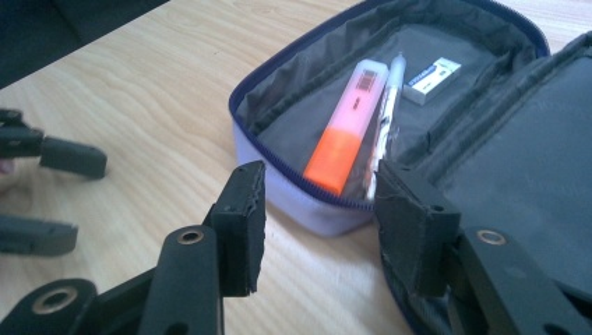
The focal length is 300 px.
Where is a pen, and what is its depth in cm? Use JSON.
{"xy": [393, 87], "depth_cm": 21.8}
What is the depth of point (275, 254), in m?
0.17
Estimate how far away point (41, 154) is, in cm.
21.2
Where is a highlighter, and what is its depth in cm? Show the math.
Location: (330, 164)
Edge pixels: (333, 116), (365, 132)
Span in pixels = √((365 - 333)² + (132 - 116)²) = 36 px
True span ≈ 2.3 cm
Distance from the camera = focal length · true span / span in pixels = 300 · 2.3 / 36 = 19.2 cm
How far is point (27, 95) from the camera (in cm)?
32.8
